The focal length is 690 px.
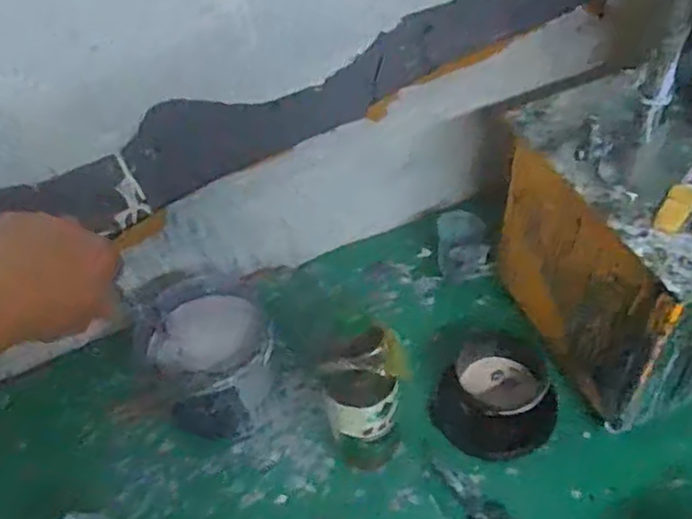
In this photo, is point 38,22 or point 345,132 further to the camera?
point 345,132

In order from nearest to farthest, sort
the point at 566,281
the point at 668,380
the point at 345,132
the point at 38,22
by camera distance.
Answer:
1. the point at 38,22
2. the point at 668,380
3. the point at 566,281
4. the point at 345,132

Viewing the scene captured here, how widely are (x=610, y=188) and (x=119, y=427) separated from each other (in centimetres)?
51.7

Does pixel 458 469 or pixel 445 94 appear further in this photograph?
pixel 445 94

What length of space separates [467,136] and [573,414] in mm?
348

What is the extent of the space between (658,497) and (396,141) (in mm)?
451

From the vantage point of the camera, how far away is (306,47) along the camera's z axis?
66.0 centimetres

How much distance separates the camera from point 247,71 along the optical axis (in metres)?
0.650

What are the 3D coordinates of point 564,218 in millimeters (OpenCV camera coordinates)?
(199, -37, 626)

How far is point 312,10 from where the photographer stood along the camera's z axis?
63.8 centimetres

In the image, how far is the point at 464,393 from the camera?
703 mm

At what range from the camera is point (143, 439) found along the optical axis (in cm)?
68.7

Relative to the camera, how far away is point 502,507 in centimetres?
62.5

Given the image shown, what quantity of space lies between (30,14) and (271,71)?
8.17 inches

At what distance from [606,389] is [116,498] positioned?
474 millimetres

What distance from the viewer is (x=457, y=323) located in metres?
0.751

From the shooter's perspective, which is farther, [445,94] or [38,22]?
[445,94]

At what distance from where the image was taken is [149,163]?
67.4 centimetres

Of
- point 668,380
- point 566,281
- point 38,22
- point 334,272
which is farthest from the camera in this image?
point 334,272

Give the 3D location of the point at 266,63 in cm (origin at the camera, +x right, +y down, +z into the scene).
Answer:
(-7.3, -18.1, 65.2)

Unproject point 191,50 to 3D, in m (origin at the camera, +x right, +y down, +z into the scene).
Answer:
(-0.133, -0.180, 0.610)

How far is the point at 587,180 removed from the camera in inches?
22.57

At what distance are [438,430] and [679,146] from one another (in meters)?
0.342
